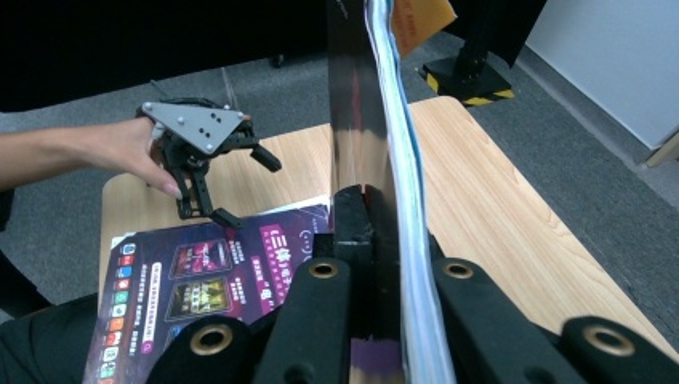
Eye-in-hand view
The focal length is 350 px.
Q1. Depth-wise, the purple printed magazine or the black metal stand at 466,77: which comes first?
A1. the purple printed magazine

